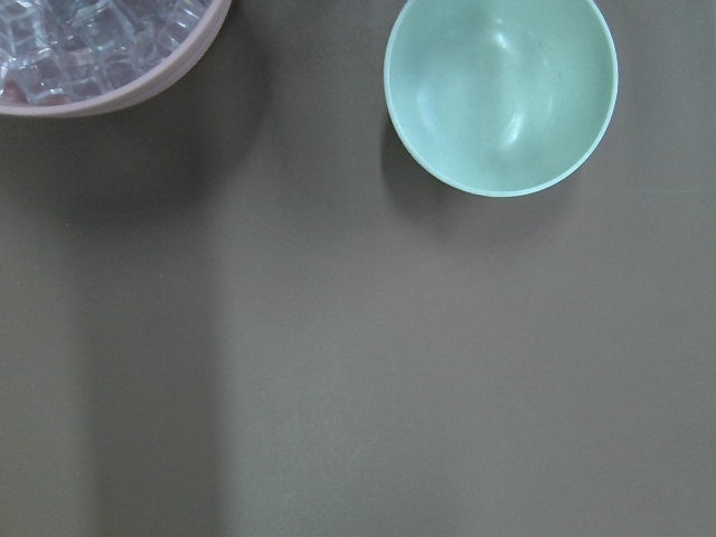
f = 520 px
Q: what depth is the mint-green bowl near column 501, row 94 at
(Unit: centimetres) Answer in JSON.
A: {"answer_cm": 34}
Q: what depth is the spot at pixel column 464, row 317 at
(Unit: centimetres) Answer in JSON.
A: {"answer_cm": 36}
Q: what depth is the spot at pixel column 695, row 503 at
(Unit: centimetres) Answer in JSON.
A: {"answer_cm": 38}
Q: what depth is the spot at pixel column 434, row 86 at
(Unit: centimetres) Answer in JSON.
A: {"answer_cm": 34}
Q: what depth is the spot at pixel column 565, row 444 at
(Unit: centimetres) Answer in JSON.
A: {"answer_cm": 37}
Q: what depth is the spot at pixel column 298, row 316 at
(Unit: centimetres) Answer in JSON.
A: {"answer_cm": 35}
